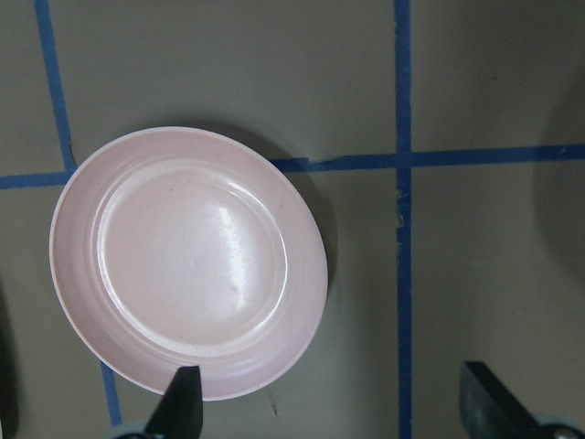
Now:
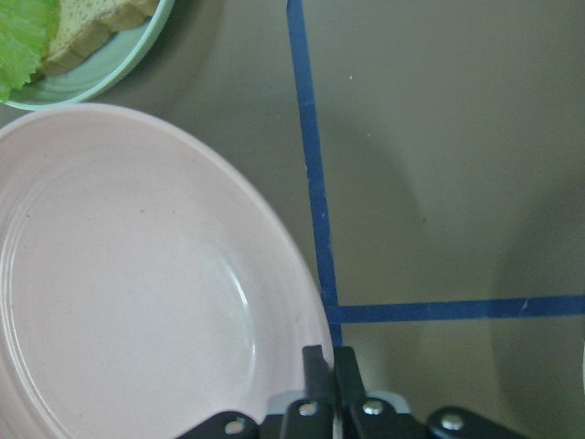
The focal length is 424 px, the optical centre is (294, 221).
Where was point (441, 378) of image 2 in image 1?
[488, 210]
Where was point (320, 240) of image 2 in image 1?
[401, 92]
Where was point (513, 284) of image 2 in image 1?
[556, 134]
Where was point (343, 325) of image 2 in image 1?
[413, 168]
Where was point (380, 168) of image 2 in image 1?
[464, 29]
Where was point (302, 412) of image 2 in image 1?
on the gripper
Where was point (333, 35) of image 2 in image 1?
out of view
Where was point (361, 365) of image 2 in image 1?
[424, 202]
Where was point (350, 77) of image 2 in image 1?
out of view
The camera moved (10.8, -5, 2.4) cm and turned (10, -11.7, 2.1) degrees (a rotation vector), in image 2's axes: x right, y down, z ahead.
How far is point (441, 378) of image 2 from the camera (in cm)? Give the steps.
Same point in image 1: (488, 210)
Lens distortion: small
With the camera's turn undone = (488, 210) rotated by (-10, 11.7, -2.1) degrees = (609, 278)
Disparity in x = 609 − 441 = 168 px
Pixels from centre = 609 − 294 = 315 px
Depth = (focal length × move right − pixels from centre × move ahead) / disparity = (424 × 10.8 − 315 × 2.4) / 168 = (4579.2 − 756) / 168 = 3823.2 / 168 = 22.8 cm
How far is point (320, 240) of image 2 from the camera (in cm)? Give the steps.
Same point in image 1: (401, 92)
Lens distortion: small
With the camera's turn undone = (401, 92) rotated by (-10, 11.7, -2.1) degrees = (490, 158)
Disparity in x = 490 − 320 = 170 px
Pixels from centre = 490 − 294 = 196 px
Depth = (focal length × move right − pixels from centre × move ahead) / disparity = (424 × 10.8 − 196 × 2.4) / 170 = (4579.2 − 470.4) / 170 = 4108.8 / 170 = 24.2 cm
